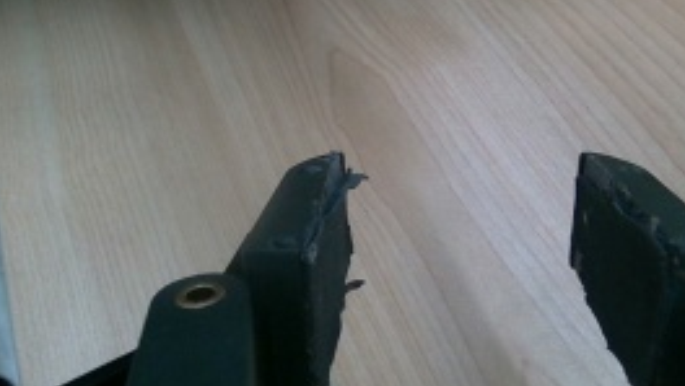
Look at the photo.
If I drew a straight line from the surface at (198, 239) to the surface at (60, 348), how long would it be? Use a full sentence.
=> distance from the surface at (198, 239) to the surface at (60, 348) is roughly 0.05 meters
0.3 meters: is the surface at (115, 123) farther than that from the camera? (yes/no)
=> no
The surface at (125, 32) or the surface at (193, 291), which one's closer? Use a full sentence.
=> Of the two, the surface at (193, 291) and the surface at (125, 32), the one nearest the camera is the surface at (193, 291).
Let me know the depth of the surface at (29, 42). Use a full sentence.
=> The camera is separated from the surface at (29, 42) by 0.24 meters.
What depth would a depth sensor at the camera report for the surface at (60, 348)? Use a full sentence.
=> The surface at (60, 348) sits 0.18 meters from the camera.
